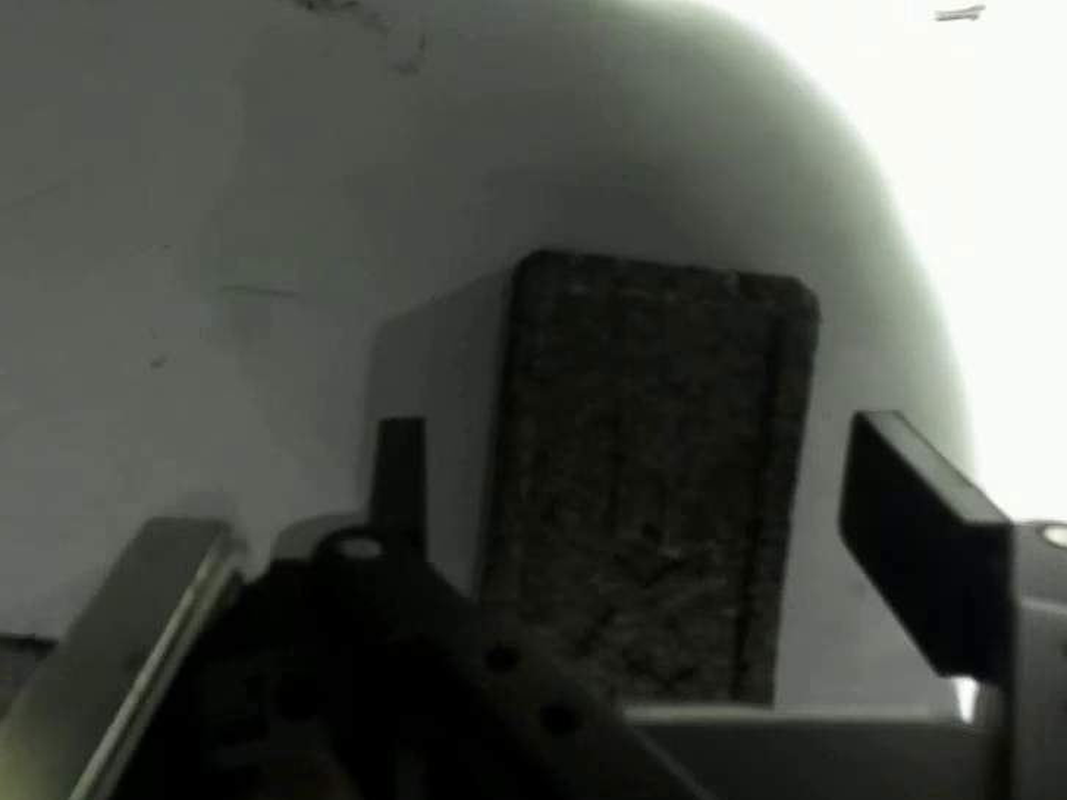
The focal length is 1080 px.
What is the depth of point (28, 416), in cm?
20.8
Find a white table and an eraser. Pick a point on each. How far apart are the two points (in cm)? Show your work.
White table: at (2, 276), depth ~ 20.9 cm
Eraser: at (658, 467), depth ~ 19.7 cm
Difference across the image ~ 13.0 cm
Depth difference = 20.9 - 19.7 = 1.2 cm
Straight-line distance = sqrt(difference across the image**2 + depth difference**2) = sqrt(13.0**2 + 1.2**2) = 13.1 cm
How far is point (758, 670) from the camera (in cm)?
19.3
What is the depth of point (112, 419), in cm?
20.7
